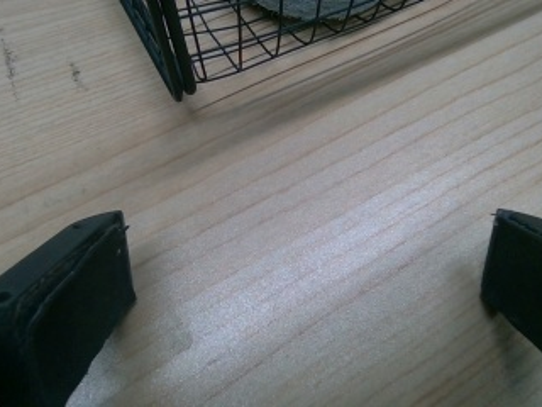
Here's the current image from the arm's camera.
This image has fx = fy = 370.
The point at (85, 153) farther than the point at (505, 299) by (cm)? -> ~3.6 cm
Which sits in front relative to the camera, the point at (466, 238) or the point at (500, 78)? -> The point at (466, 238)
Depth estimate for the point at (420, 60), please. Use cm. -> ~13.7 cm
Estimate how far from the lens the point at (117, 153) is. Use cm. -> ~11.8 cm
